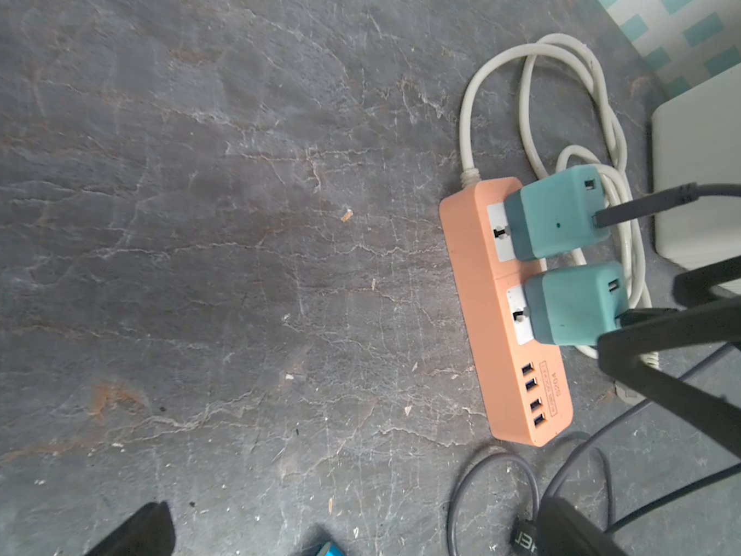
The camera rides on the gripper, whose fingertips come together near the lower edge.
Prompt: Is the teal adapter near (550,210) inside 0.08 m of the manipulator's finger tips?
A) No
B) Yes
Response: A

